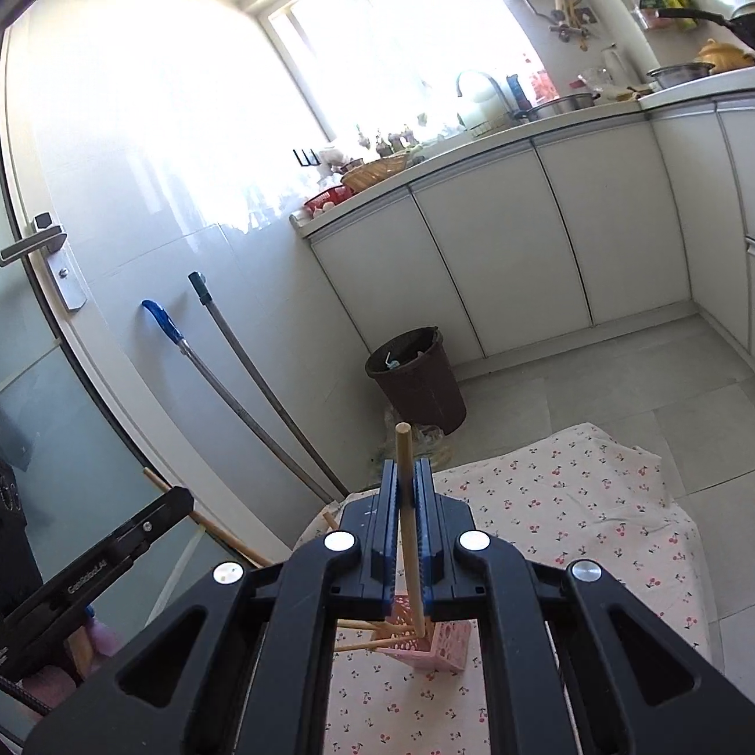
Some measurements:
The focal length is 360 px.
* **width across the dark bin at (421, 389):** 9 inches
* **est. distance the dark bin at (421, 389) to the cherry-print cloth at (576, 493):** 26 inches
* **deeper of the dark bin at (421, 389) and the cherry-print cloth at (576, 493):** the dark bin
